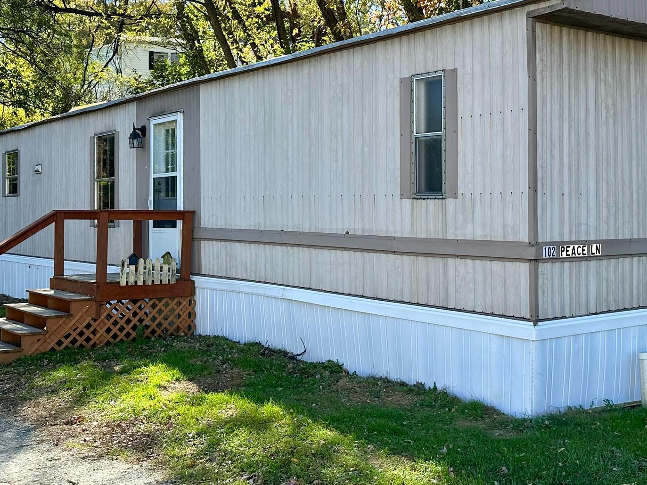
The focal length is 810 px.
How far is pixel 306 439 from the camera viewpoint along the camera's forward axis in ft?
17.0

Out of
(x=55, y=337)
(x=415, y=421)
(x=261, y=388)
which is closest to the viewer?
(x=415, y=421)

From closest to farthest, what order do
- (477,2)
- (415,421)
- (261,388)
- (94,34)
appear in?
1. (415,421)
2. (261,388)
3. (477,2)
4. (94,34)

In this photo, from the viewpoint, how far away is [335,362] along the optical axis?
7254mm

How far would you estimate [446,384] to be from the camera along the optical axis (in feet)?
20.4

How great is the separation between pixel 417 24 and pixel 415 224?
157 centimetres

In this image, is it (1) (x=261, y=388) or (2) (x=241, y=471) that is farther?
(1) (x=261, y=388)

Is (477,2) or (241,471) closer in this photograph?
(241,471)

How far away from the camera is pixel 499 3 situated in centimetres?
552

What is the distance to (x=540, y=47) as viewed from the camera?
216 inches

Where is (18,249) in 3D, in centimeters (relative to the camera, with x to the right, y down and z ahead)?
(-475, 10, 1281)

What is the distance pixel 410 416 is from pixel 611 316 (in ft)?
5.52

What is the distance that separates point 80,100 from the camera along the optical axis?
22805 mm

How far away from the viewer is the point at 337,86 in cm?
716

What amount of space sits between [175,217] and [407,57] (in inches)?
148

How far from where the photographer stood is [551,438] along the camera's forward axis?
16.5 ft

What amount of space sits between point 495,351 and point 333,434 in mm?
1341

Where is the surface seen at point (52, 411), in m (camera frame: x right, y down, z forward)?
(-2.06, 1.28, 6.32)

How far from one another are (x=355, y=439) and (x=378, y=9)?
1195 cm

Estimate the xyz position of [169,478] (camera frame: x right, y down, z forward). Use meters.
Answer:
(-0.89, 1.36, 4.81)

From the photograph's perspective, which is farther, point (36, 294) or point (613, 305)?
point (36, 294)

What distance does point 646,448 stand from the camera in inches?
189

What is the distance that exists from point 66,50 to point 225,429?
16.4 metres
